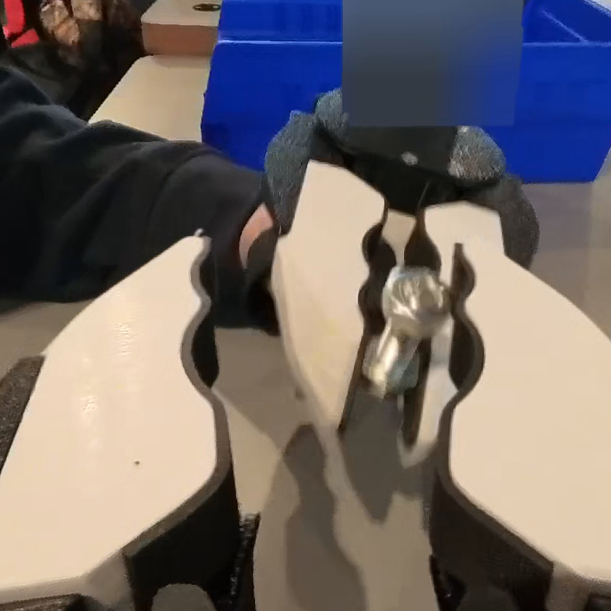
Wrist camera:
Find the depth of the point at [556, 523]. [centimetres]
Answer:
6.5
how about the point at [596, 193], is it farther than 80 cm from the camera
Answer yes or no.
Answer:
no
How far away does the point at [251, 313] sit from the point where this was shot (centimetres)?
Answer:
29.1
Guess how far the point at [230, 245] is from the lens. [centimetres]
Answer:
27.1
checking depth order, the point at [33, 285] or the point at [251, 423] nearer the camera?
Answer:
point at [251, 423]
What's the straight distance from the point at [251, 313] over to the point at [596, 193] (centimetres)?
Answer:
27.7
